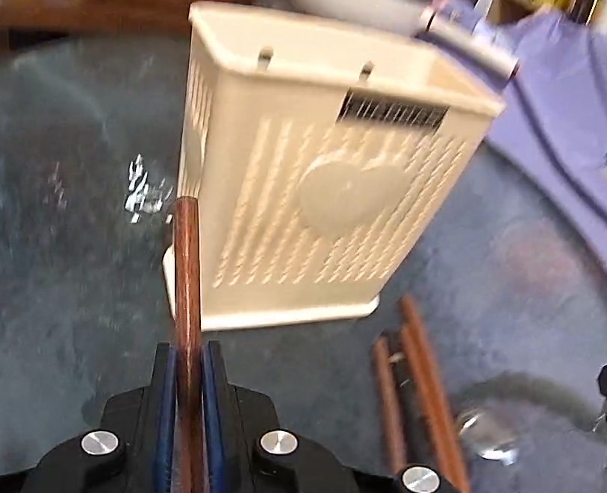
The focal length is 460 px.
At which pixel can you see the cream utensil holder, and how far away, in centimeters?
(310, 190), 19.7 centimeters

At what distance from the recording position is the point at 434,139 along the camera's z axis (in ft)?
0.658

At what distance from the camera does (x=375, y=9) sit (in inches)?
27.26

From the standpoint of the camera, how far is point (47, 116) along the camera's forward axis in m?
0.353

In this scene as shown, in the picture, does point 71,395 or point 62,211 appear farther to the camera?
point 62,211

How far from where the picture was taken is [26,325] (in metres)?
0.211

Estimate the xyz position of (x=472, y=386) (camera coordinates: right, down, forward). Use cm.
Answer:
(11.7, 9.2, 28.5)

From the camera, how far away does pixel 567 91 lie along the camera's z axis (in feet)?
2.741

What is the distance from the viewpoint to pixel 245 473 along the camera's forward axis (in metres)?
0.070

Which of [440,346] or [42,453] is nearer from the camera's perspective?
[42,453]

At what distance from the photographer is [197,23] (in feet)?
0.549

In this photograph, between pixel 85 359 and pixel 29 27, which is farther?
pixel 29 27

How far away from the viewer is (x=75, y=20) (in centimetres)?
58.3

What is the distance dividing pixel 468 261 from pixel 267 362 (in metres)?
0.219

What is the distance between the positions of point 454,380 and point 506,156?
0.426m

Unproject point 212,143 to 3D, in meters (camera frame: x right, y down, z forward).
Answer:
(-0.034, -0.039, 0.169)

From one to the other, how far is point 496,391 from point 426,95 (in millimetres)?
211

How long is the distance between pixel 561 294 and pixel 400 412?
0.840 ft
